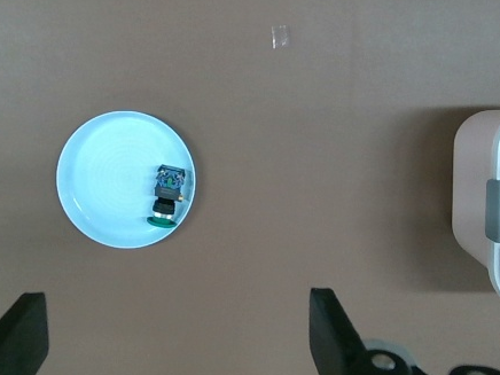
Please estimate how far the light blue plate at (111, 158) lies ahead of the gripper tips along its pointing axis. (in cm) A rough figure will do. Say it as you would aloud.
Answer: forty-three centimetres
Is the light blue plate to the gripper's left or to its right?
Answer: left
